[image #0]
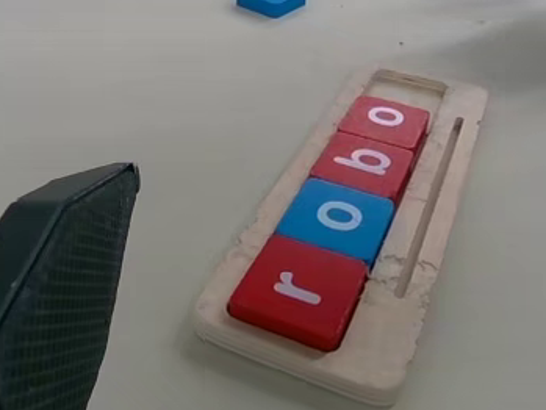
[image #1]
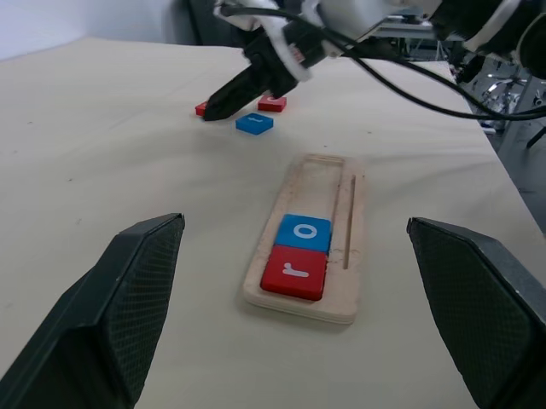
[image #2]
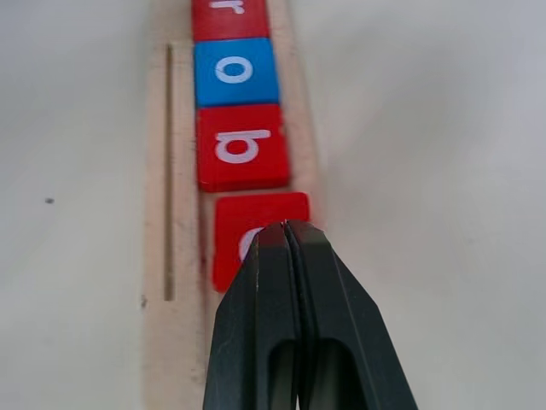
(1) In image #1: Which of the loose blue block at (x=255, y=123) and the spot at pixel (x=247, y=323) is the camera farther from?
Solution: The loose blue block at (x=255, y=123)
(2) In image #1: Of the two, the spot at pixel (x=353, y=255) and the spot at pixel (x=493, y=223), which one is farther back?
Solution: The spot at pixel (x=493, y=223)
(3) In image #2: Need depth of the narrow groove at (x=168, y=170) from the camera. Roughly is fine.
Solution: Around 12 cm
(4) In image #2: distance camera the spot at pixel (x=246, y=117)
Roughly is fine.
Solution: Around 13 cm
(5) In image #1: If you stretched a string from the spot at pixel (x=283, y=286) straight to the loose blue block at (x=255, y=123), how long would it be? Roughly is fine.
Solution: Around 23 cm
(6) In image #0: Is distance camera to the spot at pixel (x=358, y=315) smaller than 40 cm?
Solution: Yep
